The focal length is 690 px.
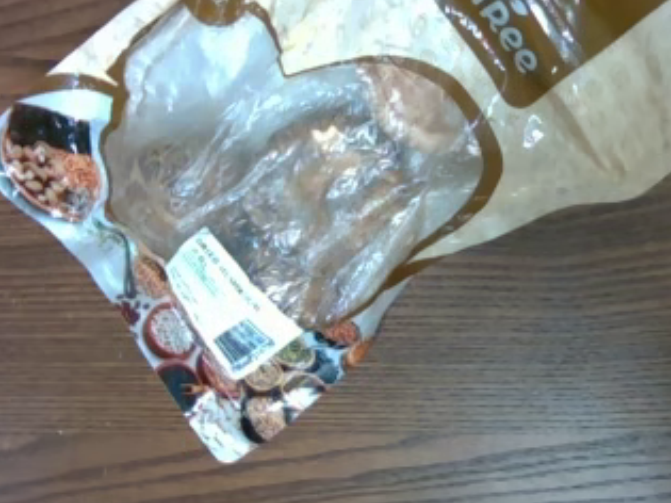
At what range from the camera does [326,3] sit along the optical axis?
20.9 cm

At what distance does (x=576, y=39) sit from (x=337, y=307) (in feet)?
0.38

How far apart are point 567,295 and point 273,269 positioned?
10.3cm

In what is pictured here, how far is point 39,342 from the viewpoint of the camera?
0.32 meters

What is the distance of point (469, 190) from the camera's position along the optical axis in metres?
0.22

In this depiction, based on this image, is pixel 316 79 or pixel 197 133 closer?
pixel 316 79

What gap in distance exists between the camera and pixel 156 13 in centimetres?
23.7

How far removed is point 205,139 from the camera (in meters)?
0.24

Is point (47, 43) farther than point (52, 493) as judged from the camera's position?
No

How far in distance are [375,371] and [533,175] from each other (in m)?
0.10

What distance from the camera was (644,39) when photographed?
0.654 feet

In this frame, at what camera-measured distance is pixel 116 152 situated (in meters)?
0.25

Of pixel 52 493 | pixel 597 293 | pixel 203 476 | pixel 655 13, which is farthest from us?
pixel 52 493

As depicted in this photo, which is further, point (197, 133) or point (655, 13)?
point (197, 133)

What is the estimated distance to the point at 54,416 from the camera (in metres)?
0.33

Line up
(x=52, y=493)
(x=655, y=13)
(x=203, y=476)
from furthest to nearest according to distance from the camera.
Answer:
(x=52, y=493), (x=203, y=476), (x=655, y=13)

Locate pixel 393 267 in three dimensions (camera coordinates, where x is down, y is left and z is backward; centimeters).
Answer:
(0.6, -2.1, -23.9)

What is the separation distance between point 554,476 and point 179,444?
163 millimetres

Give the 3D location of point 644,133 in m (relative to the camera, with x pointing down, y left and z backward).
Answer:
(-0.037, -0.095, -0.203)

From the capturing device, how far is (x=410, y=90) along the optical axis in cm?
21.0

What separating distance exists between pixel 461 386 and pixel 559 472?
0.170 feet

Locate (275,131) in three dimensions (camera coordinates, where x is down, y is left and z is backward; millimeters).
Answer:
(-38, 18, -228)

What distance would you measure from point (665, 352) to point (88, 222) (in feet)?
0.70
